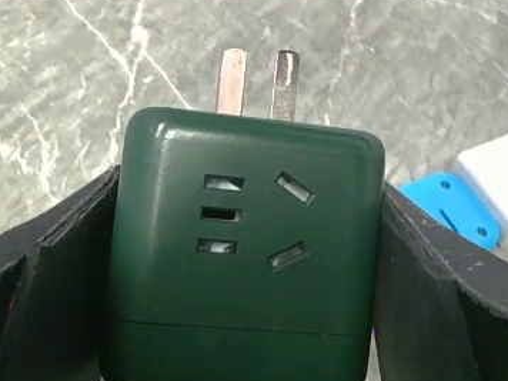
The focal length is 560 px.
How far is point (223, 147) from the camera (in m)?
0.112
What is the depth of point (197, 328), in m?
0.108
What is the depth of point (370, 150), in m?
0.119
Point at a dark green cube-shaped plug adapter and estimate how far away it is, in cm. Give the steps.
Position in the image: (249, 217)
Endpoints: (116, 214), (377, 235)
Size in the image = sqrt((377 - 116)^2 + (235 - 214)^2) = 262 px
Real size: about 5.4 cm
Distance from the camera = focal length * real size / size in the image = 560 * 5.4 / 262 = 11.5 cm
